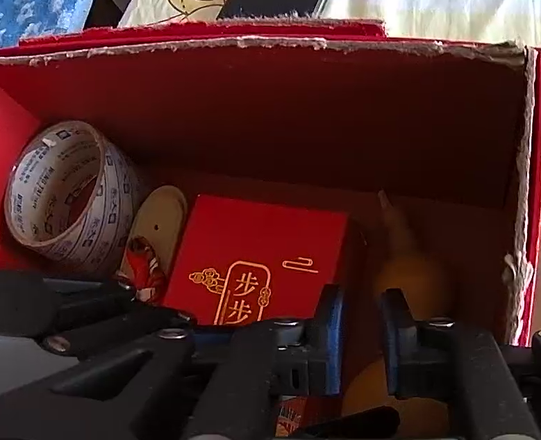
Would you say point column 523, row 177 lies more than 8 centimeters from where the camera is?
yes

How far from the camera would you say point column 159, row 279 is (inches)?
10.1 inches

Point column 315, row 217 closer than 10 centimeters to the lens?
no

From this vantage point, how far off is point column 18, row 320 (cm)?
13.9 centimeters

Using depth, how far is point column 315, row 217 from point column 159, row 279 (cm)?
8.7 centimeters

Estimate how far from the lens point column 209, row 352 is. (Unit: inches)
3.6 inches

